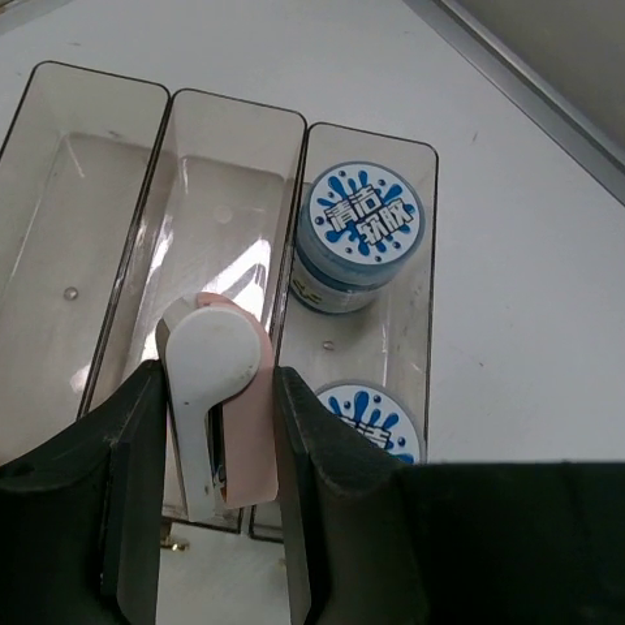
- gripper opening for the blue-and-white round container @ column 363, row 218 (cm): 6
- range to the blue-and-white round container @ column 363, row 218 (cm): 26
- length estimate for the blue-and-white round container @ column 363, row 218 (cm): 9
